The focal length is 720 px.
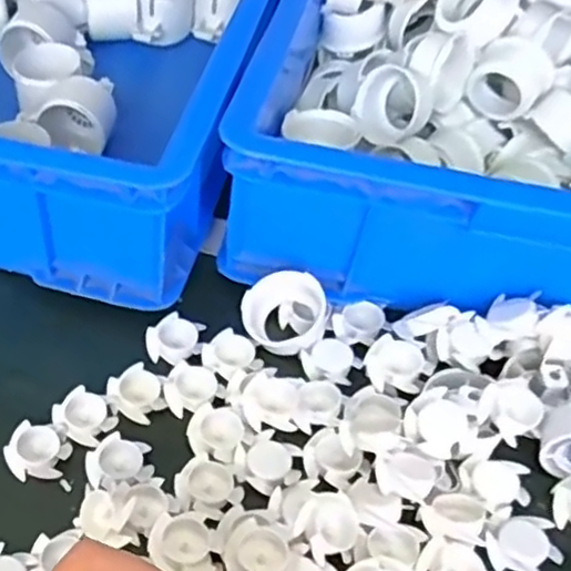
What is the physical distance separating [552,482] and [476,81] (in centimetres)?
30.3

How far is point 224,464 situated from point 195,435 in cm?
2.7

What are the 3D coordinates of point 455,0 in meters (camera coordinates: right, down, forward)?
(0.116, -0.203, 0.630)

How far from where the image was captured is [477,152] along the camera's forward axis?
609mm

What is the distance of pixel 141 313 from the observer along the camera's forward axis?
0.509 metres

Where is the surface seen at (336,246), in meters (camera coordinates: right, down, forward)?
(0.030, -0.022, 0.510)

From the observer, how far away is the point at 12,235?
20.06 inches

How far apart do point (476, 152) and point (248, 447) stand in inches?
11.67

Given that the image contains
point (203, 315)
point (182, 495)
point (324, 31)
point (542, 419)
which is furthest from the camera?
point (324, 31)

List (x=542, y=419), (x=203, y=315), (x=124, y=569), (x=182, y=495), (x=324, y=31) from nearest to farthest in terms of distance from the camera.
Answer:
1. (x=124, y=569)
2. (x=182, y=495)
3. (x=542, y=419)
4. (x=203, y=315)
5. (x=324, y=31)

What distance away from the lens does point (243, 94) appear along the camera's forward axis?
0.495 metres

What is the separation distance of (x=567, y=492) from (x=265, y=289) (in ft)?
0.730

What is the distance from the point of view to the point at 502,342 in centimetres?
50.4

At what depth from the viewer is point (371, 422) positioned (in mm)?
451

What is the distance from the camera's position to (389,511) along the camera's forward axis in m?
0.417

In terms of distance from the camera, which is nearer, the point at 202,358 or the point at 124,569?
the point at 124,569

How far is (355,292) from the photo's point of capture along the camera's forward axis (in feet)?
1.761

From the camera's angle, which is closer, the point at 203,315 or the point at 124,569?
the point at 124,569

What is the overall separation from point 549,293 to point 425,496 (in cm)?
16.3

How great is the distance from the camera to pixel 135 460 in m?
0.426

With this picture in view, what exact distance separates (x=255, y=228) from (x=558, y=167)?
0.225 m

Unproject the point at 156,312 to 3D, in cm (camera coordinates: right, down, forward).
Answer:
(-9.0, 1.9, 50.9)
